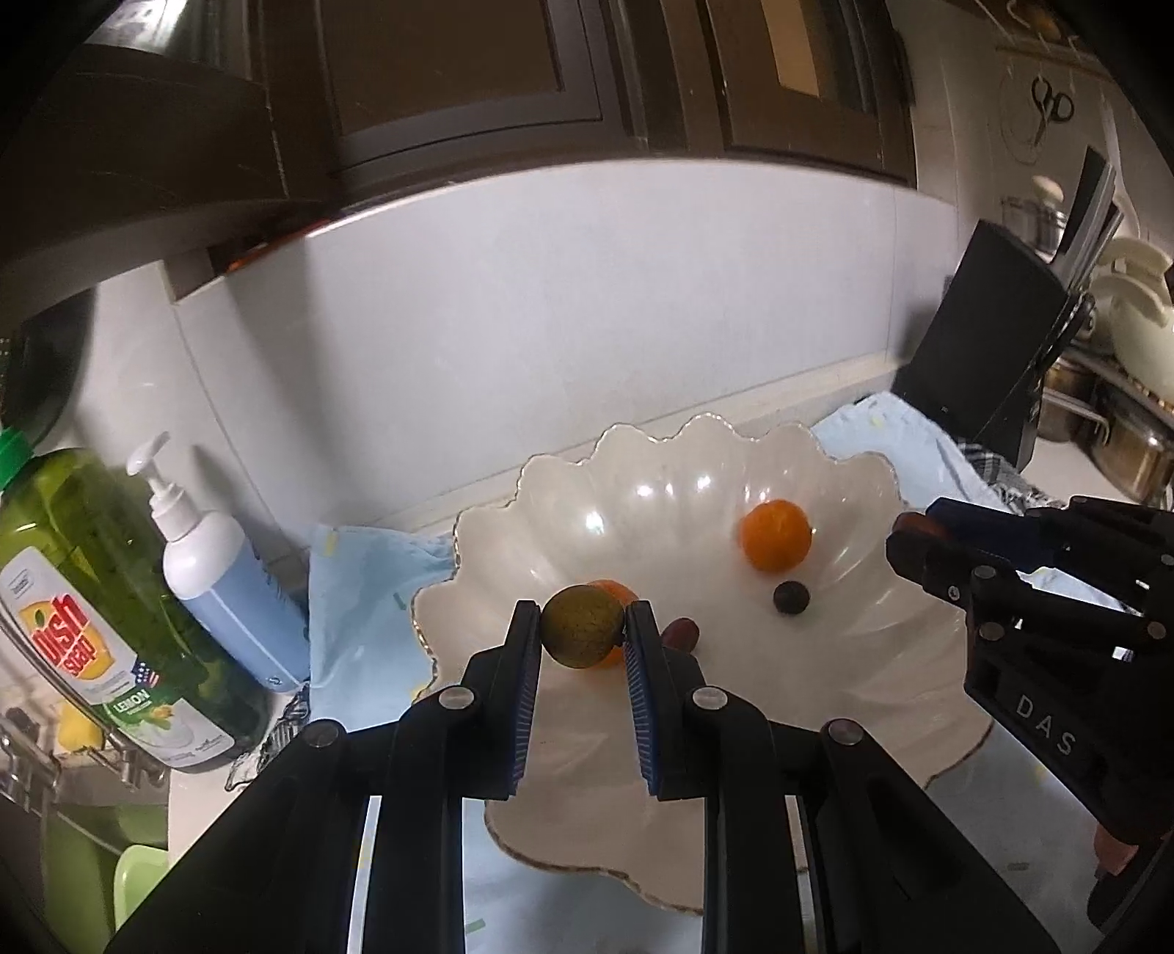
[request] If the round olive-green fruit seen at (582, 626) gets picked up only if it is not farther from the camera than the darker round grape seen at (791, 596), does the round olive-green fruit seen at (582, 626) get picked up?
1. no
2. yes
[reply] 2. yes
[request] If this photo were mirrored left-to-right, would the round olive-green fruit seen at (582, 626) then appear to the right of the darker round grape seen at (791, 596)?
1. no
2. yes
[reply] 2. yes
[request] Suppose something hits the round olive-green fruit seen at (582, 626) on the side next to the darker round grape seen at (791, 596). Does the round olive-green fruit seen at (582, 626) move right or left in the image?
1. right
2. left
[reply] 2. left
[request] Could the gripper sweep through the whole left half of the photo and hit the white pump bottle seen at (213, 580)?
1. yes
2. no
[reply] 1. yes
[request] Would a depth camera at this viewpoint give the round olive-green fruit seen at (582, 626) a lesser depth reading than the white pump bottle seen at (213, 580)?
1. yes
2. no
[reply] 1. yes
